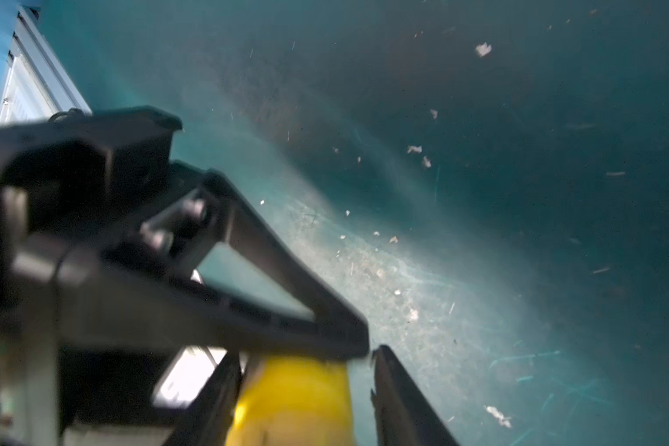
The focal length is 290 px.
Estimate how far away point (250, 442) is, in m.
0.07
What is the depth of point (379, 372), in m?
0.09
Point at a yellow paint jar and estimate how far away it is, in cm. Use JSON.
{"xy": [291, 418], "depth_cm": 7.3}
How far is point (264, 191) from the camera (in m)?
0.23
